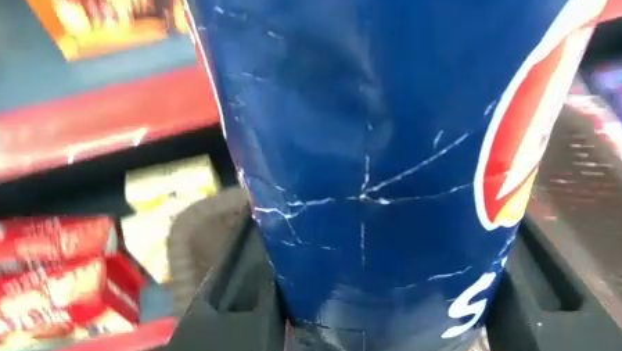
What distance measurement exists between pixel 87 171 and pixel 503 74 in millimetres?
699

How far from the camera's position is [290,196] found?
6.2 cm

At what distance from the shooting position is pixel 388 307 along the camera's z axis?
73mm

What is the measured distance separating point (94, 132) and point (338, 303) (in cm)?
33.8

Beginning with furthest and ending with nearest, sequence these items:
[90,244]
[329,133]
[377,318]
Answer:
[90,244]
[377,318]
[329,133]

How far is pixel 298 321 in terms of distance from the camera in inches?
3.42

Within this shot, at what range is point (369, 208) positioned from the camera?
0.059 m

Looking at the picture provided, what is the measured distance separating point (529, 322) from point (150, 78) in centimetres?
34.3

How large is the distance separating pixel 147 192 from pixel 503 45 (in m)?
0.641

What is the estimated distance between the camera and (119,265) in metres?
0.613

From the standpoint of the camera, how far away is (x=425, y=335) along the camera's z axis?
8.0 centimetres

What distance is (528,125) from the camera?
5.5 cm

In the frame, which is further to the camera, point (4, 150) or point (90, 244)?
point (90, 244)

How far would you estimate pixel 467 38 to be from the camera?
0.146ft

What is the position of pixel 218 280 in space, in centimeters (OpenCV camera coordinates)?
(-1.7, 2.0, 8.7)

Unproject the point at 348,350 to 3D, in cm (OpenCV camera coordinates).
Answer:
(0.7, 3.3, 8.5)

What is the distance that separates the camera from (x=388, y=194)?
0.058 meters

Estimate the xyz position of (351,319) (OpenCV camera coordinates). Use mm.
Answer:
(7, 25, 78)

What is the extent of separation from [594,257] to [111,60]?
43.5cm

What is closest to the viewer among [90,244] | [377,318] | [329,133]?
[329,133]

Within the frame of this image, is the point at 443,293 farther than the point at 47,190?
No
